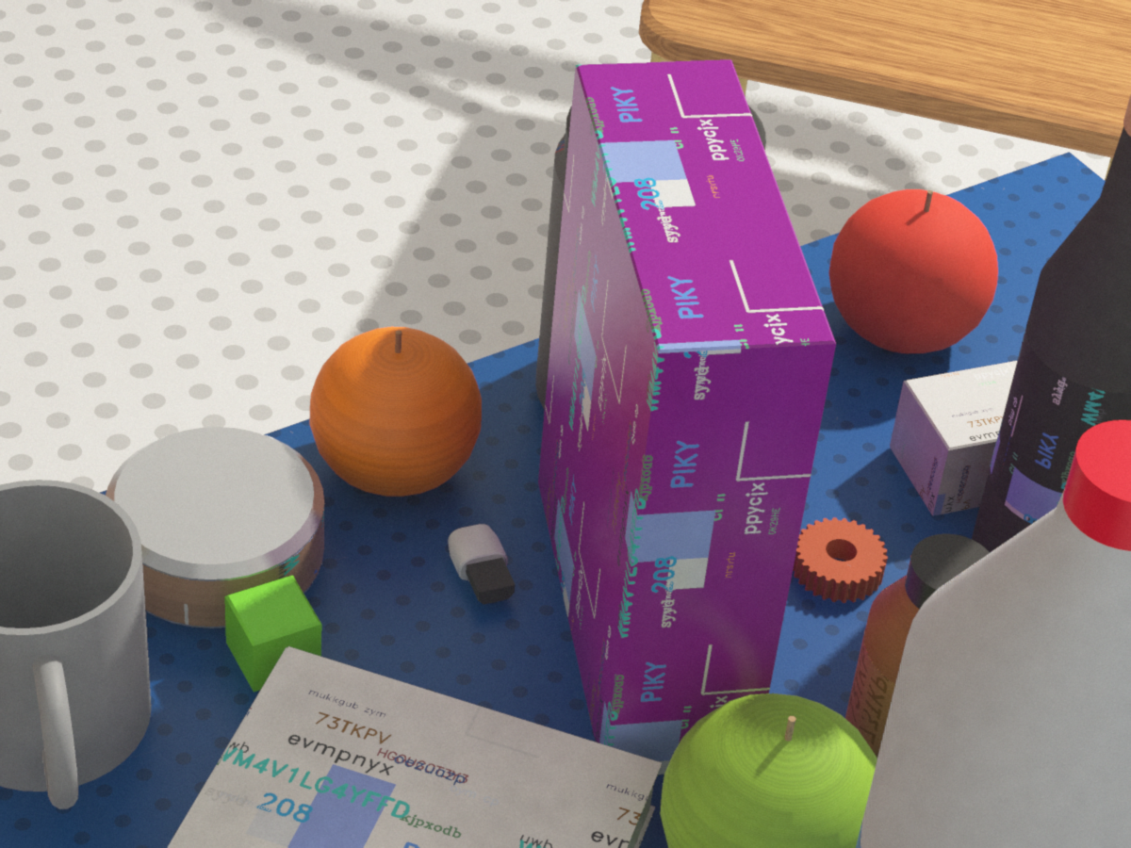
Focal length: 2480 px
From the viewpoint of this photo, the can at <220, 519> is 95 cm away.
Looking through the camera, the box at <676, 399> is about 79 cm away.
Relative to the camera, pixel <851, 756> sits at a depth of 85 cm.
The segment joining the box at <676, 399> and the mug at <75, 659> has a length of 23 cm.
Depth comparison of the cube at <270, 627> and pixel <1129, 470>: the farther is the cube at <270, 627>.
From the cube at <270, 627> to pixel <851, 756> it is 23 cm.
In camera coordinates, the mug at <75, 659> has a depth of 85 cm.
